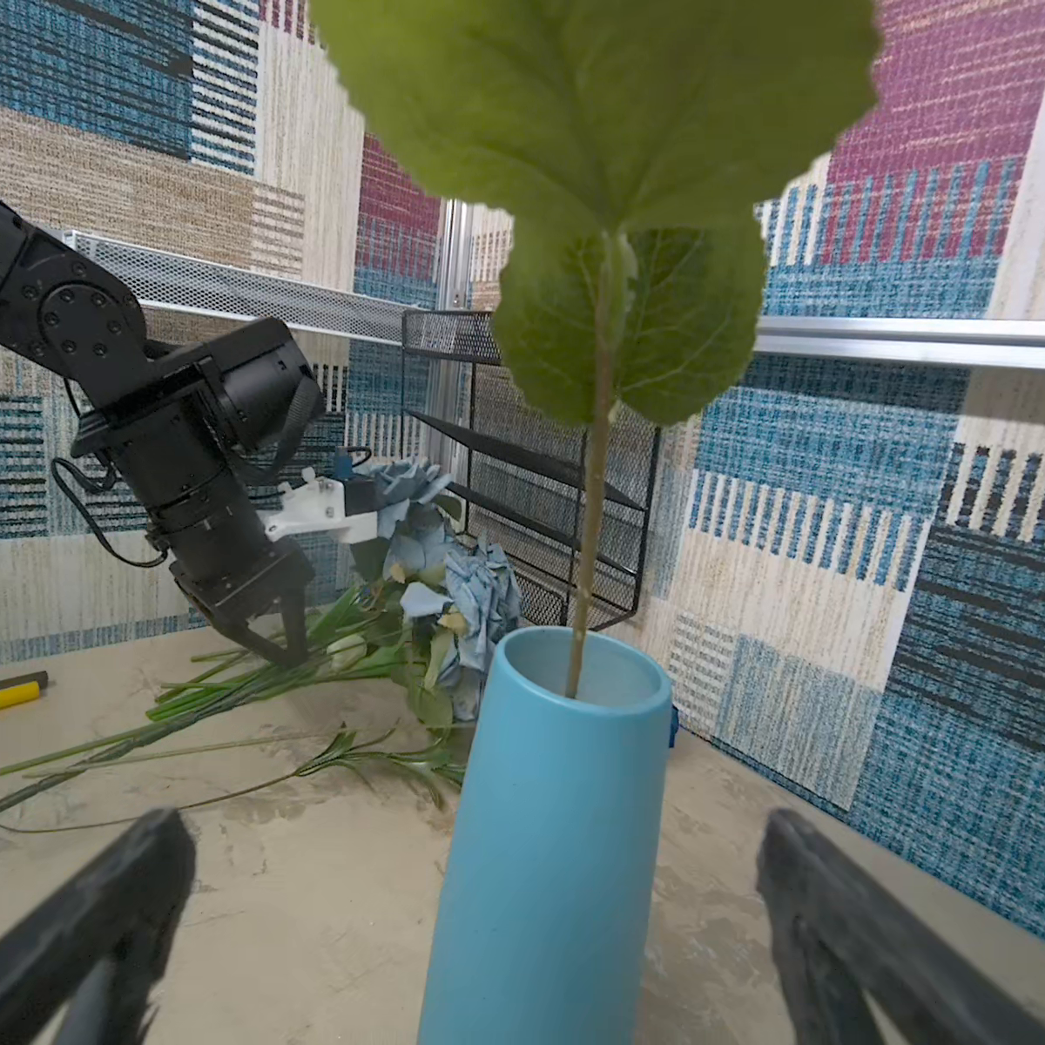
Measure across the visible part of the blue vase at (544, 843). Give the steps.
True size ≈ 7.7 cm
Edges: (455, 831), (655, 858)
Size in the image = √((655 - 455)² + (858 - 831)²) = 202 px
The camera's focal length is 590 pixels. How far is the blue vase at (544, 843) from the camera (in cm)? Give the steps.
Depth = focal length × true size / size in the image = 590 × 7.7 / 202 = 22.5 cm
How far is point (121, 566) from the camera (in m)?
0.71
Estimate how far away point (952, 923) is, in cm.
41.8
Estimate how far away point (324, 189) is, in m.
0.76
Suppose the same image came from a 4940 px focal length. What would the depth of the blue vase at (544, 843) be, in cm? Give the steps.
Depth = focal length × true size / size in the image = 4940 × 7.7 / 202 = 188.3 cm
